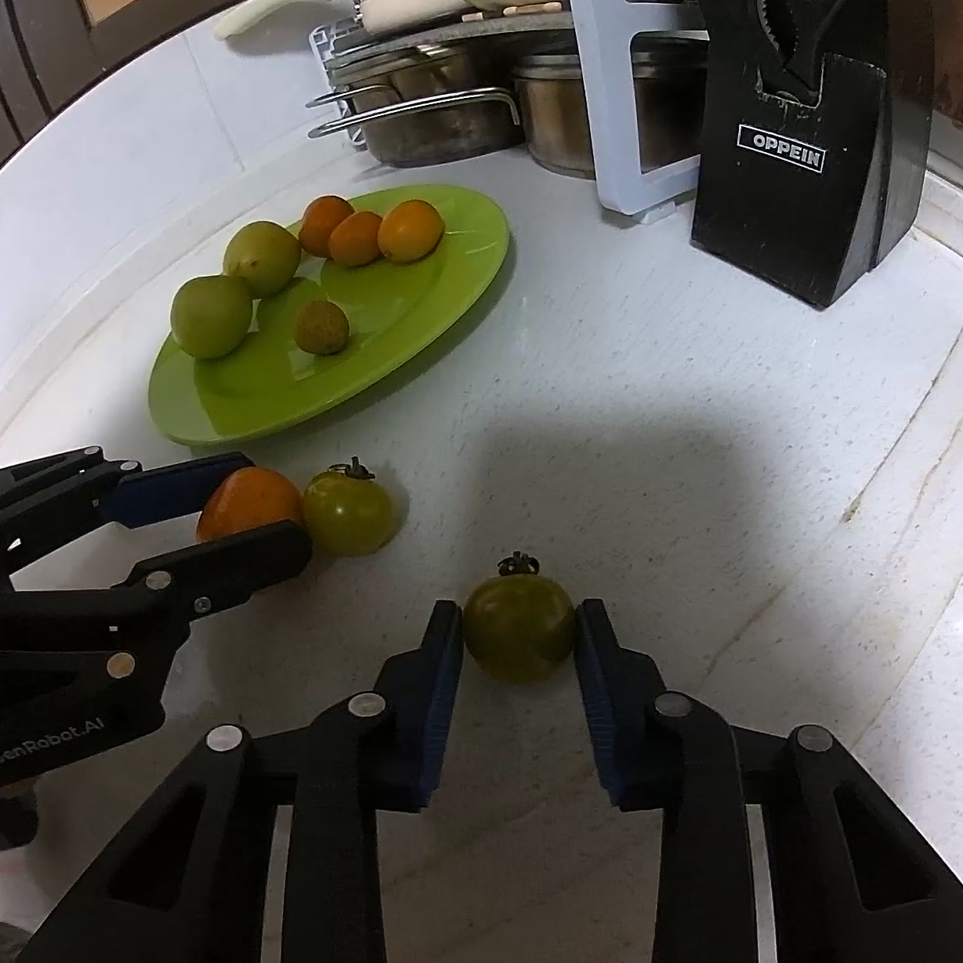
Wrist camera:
Prompt: 1.2 centimetres wide hole, the green tomato at (517, 617) pass or not
(yes/no)
Response: no

Prompt: Checking: how far is the plate at (256, 392) from the green tomato at (517, 617) in centimeters? Round it. Leave out the unit.
Response: 17

